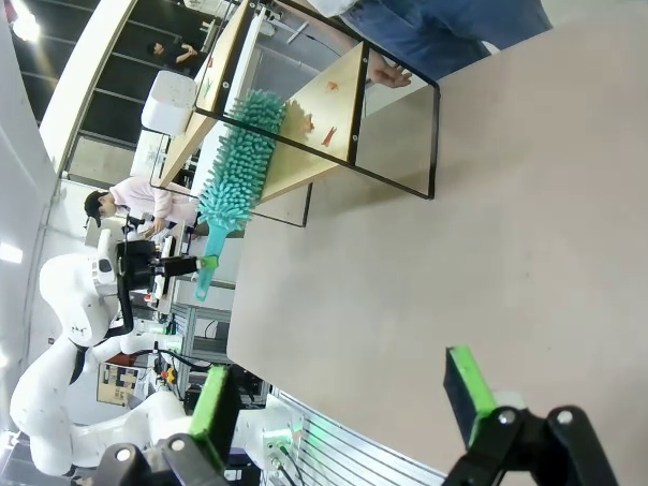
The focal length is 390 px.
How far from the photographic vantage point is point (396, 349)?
559 millimetres

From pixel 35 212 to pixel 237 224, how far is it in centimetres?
517.3

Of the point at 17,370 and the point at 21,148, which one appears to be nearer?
the point at 21,148

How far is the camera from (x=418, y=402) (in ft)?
1.621

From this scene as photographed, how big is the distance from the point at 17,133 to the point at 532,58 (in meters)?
4.210

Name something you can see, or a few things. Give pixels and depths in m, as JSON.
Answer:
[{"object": "shelf", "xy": [308, 111], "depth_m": 0.612}]

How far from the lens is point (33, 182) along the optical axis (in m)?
3.816

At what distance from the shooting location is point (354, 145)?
0.485 meters

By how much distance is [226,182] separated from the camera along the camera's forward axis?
2.249ft

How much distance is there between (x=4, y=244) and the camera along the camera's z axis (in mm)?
3251

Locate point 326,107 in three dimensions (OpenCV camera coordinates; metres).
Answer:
(0.004, -0.205, 0.560)

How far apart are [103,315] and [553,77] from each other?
0.807 m

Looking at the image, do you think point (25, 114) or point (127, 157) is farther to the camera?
point (127, 157)

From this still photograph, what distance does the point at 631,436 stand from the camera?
246mm

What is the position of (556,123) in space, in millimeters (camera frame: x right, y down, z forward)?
(283, -146, 396)

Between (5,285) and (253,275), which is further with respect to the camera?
(5,285)

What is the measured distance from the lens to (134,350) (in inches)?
83.65

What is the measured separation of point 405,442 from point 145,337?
2155 mm
